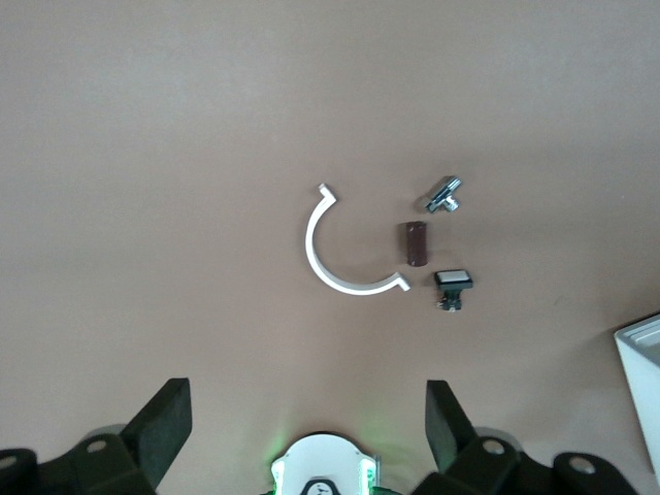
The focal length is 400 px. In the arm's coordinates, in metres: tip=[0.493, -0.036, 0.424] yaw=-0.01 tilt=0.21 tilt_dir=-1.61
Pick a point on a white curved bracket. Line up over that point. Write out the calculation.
White curved bracket: pixel (356, 289)
Spot straight below the gripper: (327, 207)
Gap right in the picture ≈ 0.040 m
Gap up in the picture ≈ -0.120 m
Picture right, in the arm's axes = (cos(yaw), sin(yaw)) = (cos(-0.01), sin(-0.01)) = (1.000, -0.010)
Picture up, in the arm's axes = (-sin(yaw), cos(yaw)) = (0.010, 1.000)
Move = gap right × picture right + gap up × picture up = 0.040 × (1.000, -0.010) + (-0.120) × (0.010, 1.000) = (0.039, -0.120) m
Target = tip + move = (0.493, -0.036) + (0.039, -0.120) = (0.532, -0.156) m
Length of the move = √(0.039² + (-0.120)²) = 0.126 m
Lined up before the move (within 0.02 m)? 0.126 ≥ 0.02, so no
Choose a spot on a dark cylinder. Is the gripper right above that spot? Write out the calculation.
Dark cylinder: pixel (416, 229)
Spot straight below the gripper: (327, 207)
Gap right in the picture ≈ 0.124 m
Gap up in the picture ≈ -0.029 m
Picture right, in the arm's axes = (cos(yaw), sin(yaw)) = (cos(-0.01), sin(-0.01)) = (1.000, -0.010)
Picture up, in the arm's axes = (-sin(yaw), cos(yaw)) = (0.010, 1.000)
Move = gap right × picture right + gap up × picture up = 0.124 × (1.000, -0.010) + (-0.029) × (0.010, 1.000) = (0.124, -0.030) m
Target = tip + move = (0.493, -0.036) + (0.124, -0.030) = (0.617, -0.066) m
Length of the move = √(0.124² + (-0.030)²) = 0.128 m
Lined up (within 0.02 m)? 0.128 ≥ 0.02, so no
